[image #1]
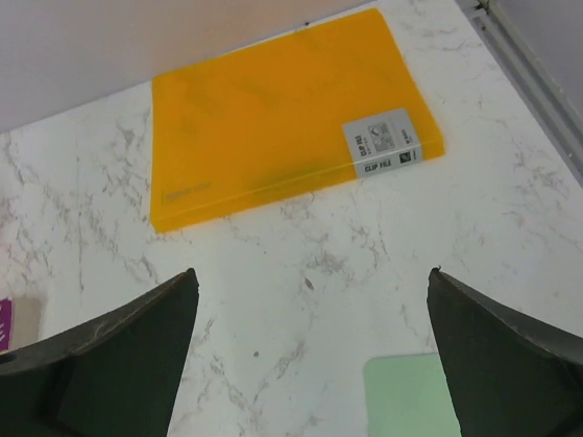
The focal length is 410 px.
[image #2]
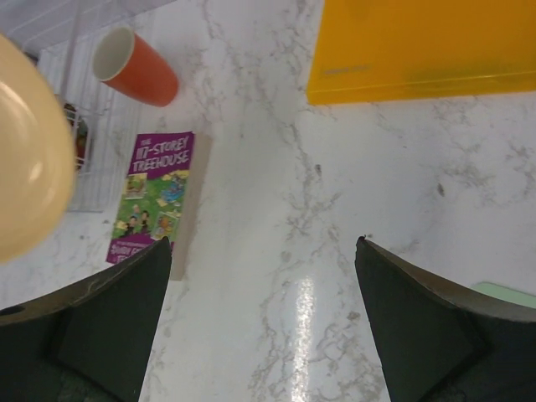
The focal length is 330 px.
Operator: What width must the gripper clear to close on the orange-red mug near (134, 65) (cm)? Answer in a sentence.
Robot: The real-world width of the orange-red mug near (134, 65) is close to 7.6 centimeters.
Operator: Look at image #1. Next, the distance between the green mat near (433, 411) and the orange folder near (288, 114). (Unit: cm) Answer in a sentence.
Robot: As the crow flies, the green mat near (433, 411) to the orange folder near (288, 114) is 34.1 centimeters.
